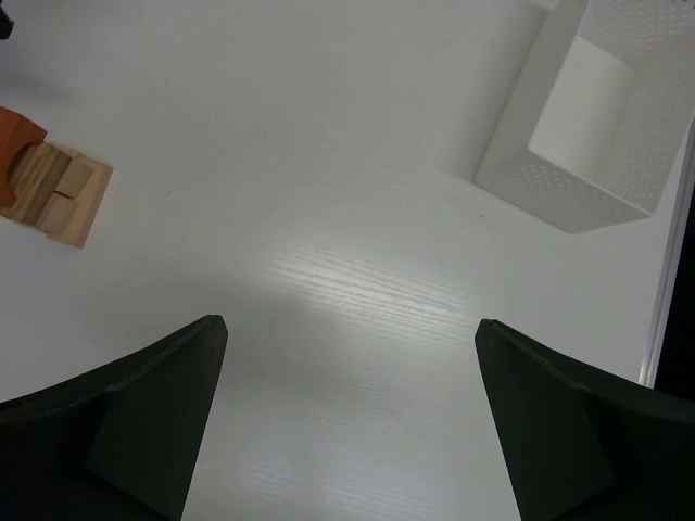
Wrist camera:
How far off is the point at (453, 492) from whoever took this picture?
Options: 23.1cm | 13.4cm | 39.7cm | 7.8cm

39.7cm

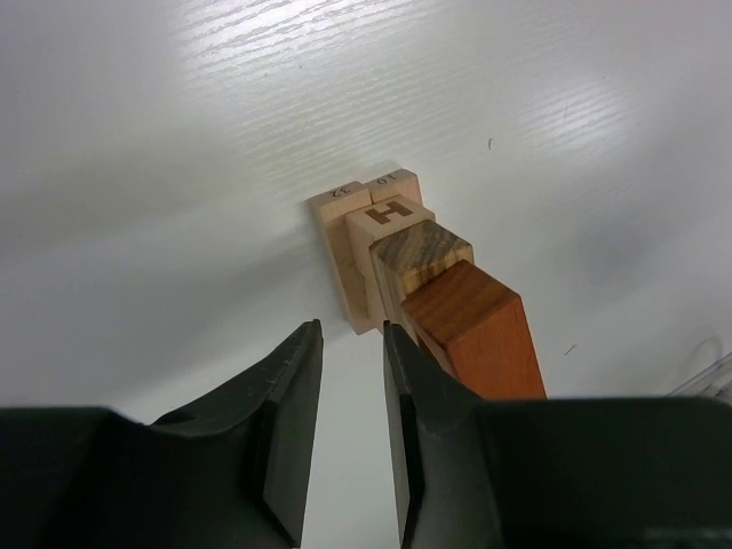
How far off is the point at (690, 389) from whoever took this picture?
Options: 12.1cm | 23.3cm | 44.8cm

44.8cm

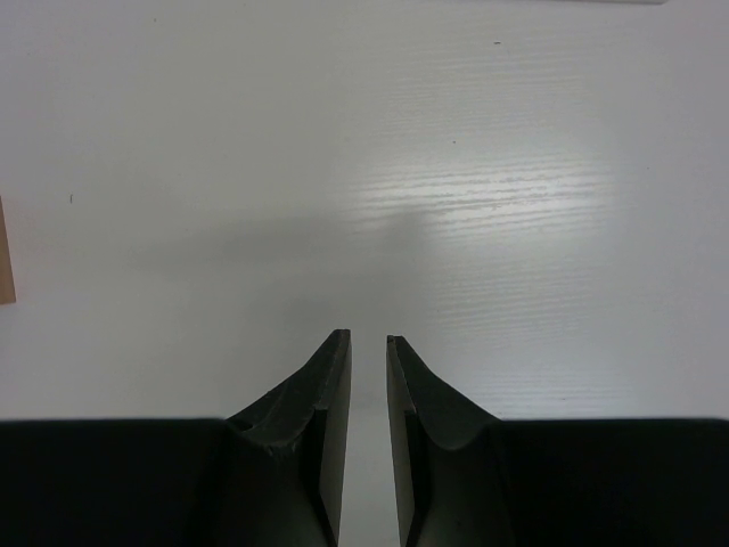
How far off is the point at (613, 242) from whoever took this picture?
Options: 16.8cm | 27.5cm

27.5cm

